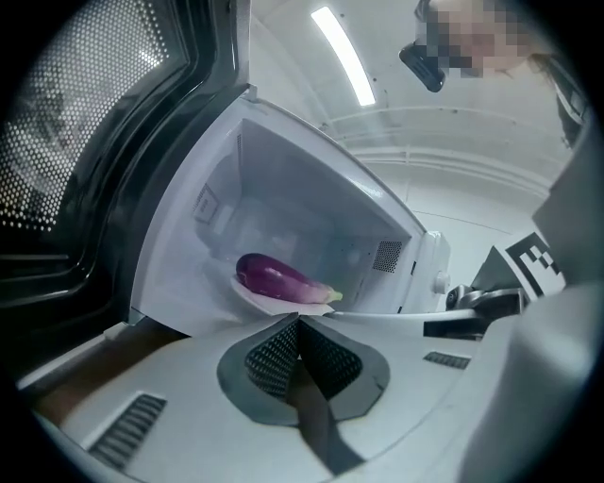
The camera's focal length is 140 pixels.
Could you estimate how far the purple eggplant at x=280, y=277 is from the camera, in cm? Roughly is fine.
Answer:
~15 cm
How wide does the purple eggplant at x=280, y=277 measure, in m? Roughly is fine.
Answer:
~0.04 m
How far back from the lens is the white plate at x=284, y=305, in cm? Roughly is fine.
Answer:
~15 cm
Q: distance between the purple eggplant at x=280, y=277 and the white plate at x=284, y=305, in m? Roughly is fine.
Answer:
~0.03 m
